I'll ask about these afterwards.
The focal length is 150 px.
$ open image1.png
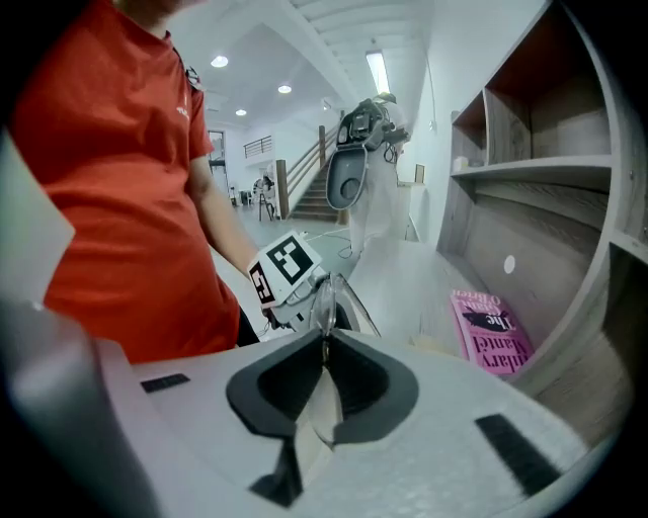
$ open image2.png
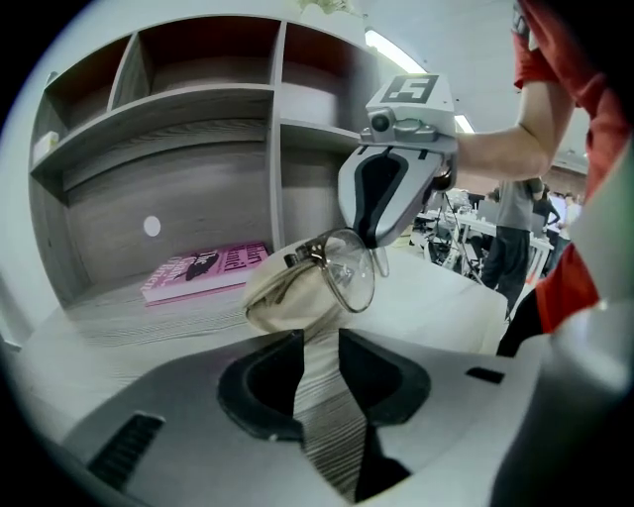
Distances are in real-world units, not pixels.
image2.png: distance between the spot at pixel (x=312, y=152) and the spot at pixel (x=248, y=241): 29cm
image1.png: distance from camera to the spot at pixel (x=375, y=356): 7cm
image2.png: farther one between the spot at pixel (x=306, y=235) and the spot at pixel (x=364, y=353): The spot at pixel (x=306, y=235)
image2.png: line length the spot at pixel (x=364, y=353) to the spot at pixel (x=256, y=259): 24cm
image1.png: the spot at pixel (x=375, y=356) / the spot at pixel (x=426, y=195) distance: 188cm
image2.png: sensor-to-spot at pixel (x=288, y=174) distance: 35cm
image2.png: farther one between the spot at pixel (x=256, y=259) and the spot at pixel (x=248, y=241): The spot at pixel (x=248, y=241)
